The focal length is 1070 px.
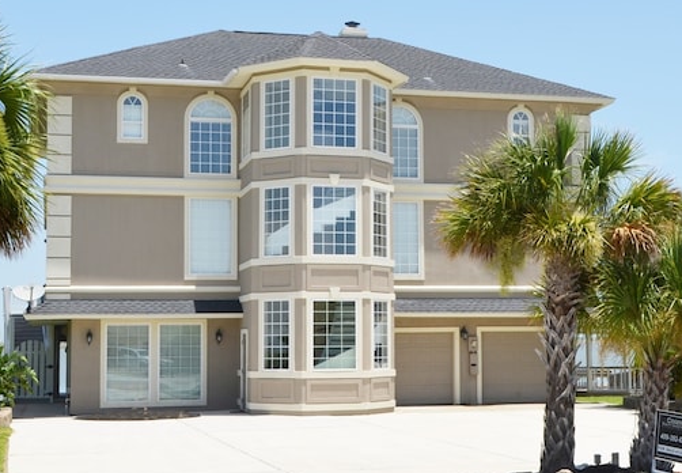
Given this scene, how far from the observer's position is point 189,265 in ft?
95.8

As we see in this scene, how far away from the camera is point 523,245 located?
44.4ft

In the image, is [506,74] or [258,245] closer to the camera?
[258,245]

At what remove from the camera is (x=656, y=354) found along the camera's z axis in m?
13.2

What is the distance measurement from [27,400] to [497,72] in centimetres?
1874

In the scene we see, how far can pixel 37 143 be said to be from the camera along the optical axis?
14.6 meters

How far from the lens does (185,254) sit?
2916 centimetres

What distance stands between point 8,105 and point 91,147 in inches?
588

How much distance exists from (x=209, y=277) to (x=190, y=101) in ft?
16.1

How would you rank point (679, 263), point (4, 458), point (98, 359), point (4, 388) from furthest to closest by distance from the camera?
point (98, 359) → point (4, 388) → point (4, 458) → point (679, 263)

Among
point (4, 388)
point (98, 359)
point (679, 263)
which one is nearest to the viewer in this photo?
point (679, 263)

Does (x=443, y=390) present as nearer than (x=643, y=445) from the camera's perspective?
No

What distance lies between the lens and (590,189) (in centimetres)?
1341

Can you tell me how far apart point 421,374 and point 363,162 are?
6759mm

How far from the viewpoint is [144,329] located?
94.1ft

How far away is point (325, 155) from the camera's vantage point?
89.3 ft

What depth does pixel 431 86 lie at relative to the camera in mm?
30530

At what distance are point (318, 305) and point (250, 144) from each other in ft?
15.6

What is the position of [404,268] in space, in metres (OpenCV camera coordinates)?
(1.80, 0.91, 30.32)

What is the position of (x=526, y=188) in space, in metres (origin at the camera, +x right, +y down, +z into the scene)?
(2.33, -0.61, 13.36)

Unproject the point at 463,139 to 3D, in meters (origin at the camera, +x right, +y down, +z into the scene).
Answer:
(3.57, -2.82, 30.98)

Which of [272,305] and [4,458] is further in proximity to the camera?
[272,305]

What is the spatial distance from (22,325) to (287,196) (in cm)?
2074
